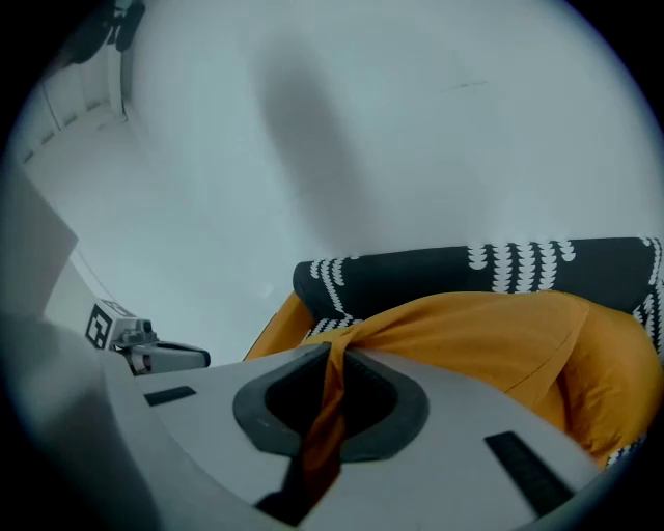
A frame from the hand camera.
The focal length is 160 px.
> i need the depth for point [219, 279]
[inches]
Seen from the camera, point [219, 279] lies at a depth of 37.5 inches.
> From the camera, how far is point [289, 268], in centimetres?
The z-distance from the camera to point [289, 268] is 86.8 centimetres.
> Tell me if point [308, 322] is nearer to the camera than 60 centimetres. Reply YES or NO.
NO
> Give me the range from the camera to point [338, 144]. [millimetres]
The depth of point [338, 144] is 338 millimetres.
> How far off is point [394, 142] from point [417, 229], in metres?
A string stretched from point [417, 229] to point [394, 142] would measure 0.233 metres.
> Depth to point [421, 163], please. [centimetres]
In camera coordinates, point [421, 163] has a depth of 28.7 centimetres.
